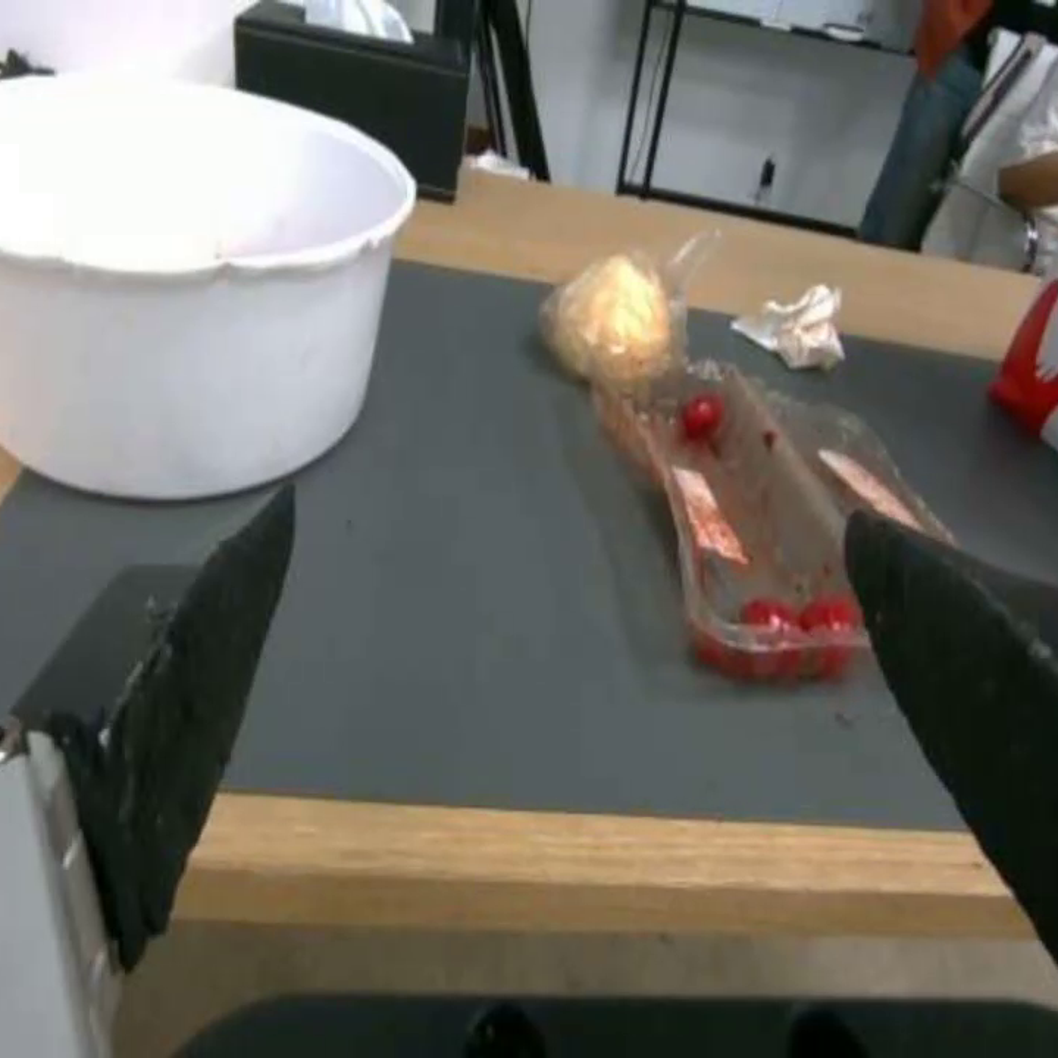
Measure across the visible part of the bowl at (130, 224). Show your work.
Real span ≈ 20.7 cm
Endpoints: (106, 492), (144, 81)
Span in the image = sqrt((144 - 106)^2 + (492 - 81)^2) = 413 px
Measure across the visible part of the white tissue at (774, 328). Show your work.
Real span ≈ 7.4 cm
Endpoints: (734, 330), (835, 327)
Span in the image = sqrt((835 - 734)^2 + (330 - 327)^2) = 101 px
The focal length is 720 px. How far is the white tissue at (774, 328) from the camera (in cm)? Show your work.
Depth = focal length * real span / span in the image = 720 * 7.4 / 101 = 52.8 cm
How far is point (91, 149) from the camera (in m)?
0.39
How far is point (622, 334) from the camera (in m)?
0.44
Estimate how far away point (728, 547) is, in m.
0.35
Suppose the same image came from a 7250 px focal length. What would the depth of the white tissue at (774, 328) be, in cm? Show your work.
Depth = focal length * real span / span in the image = 7250 * 7.4 / 101 = 531.2 cm
